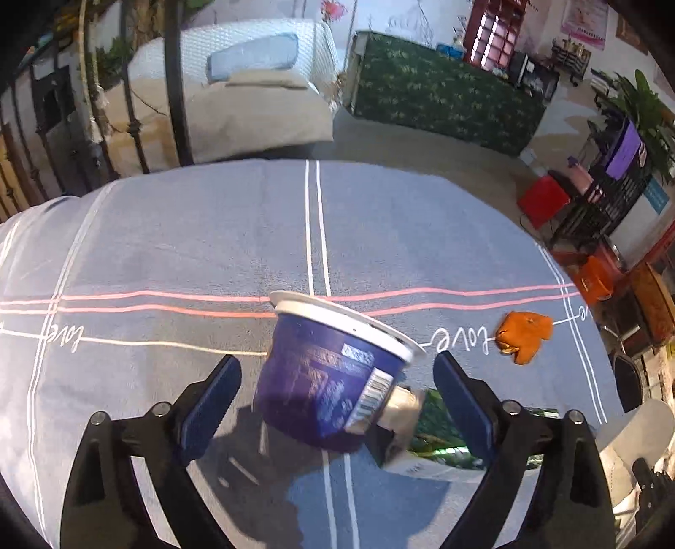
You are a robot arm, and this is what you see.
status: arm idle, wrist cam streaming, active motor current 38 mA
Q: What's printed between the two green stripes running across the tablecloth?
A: The paired stripes running across the cloth are pinkish red, not green, and nothing is printed between them.
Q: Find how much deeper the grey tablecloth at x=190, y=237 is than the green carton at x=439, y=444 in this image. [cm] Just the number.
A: 10.9
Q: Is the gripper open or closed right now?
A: The gripper is open, with a clear gap between its two fingers.
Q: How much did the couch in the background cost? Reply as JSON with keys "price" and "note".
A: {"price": null, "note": "can't tell the price from a photo"}
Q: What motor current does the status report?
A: 38 mA
